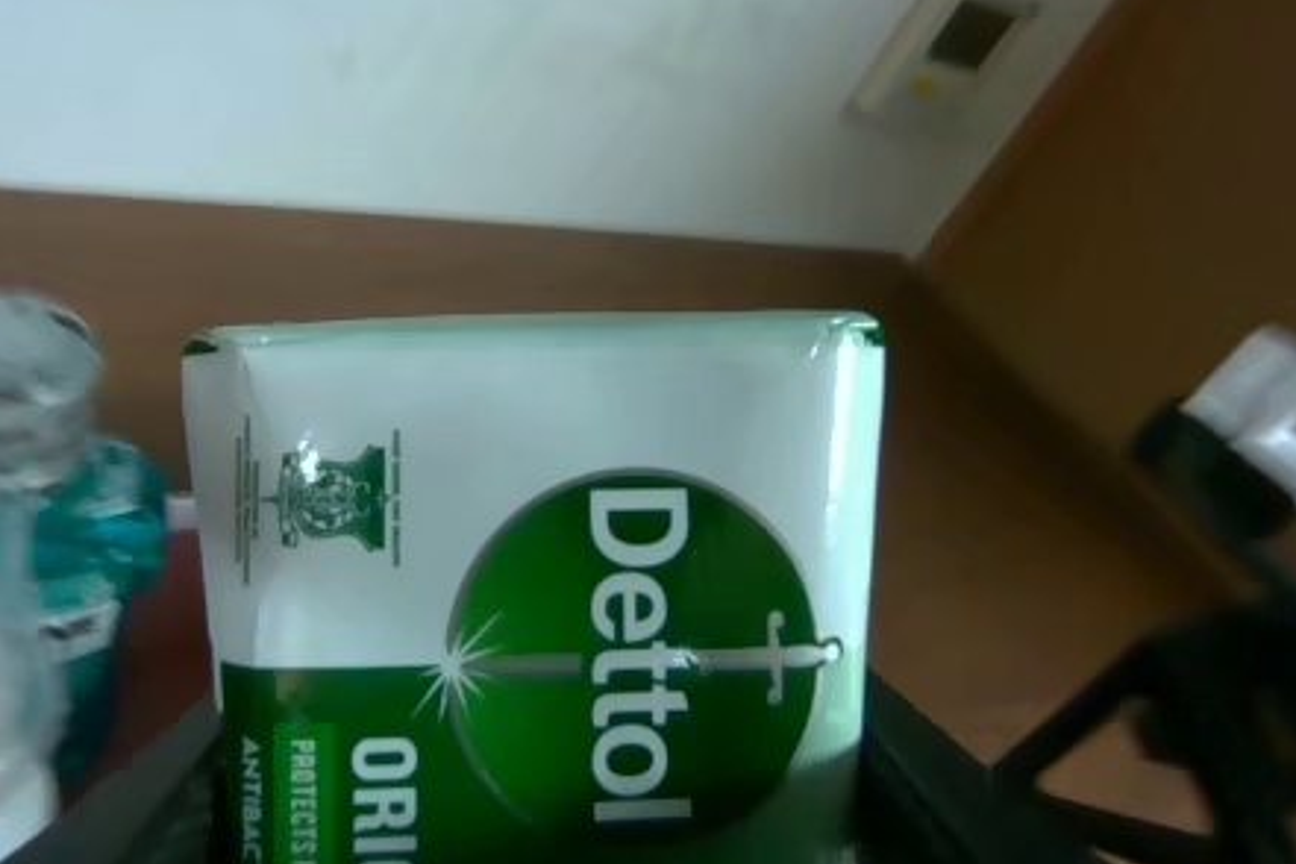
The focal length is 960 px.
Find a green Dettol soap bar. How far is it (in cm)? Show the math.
Position in the image: (539, 506)
Endpoints: (210, 599), (868, 599)
Apparent size = 868 − 210 = 658 px
Real size ≈ 5.1 cm
Depth = focal length × real size / apparent size = 960 × 5.1 / 658 = 7.4 cm
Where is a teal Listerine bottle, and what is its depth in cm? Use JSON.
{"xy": [4, 436], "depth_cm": 18.4}
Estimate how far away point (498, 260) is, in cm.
62.4
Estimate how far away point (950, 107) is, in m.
0.79
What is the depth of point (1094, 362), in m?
0.83
